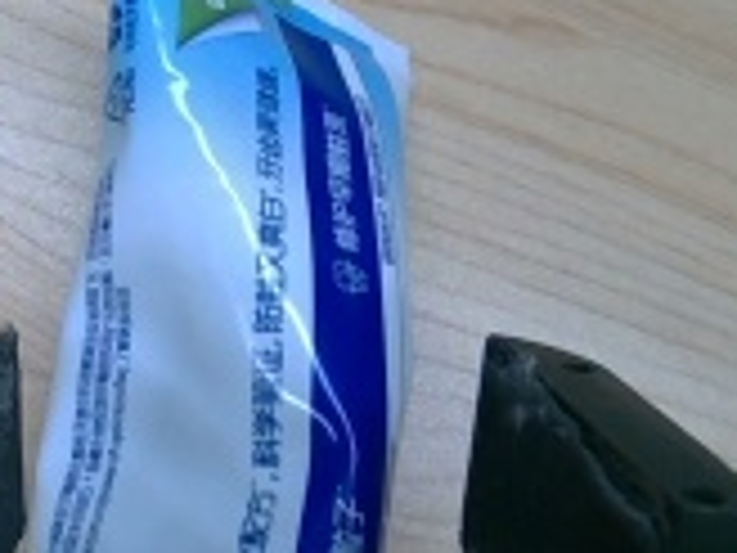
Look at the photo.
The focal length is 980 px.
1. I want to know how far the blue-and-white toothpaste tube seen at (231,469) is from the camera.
Estimated at 11.3 centimetres.
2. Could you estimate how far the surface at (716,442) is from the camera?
Depth: 16.3 centimetres.
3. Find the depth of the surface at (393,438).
The depth is 11.9 centimetres.
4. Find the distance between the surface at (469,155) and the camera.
About 17.0 centimetres from the camera.
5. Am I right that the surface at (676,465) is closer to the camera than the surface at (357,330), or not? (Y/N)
Y.
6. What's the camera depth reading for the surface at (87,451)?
It's roughly 11.9 centimetres from the lens.
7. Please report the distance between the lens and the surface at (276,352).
Its depth is about 11.7 centimetres.
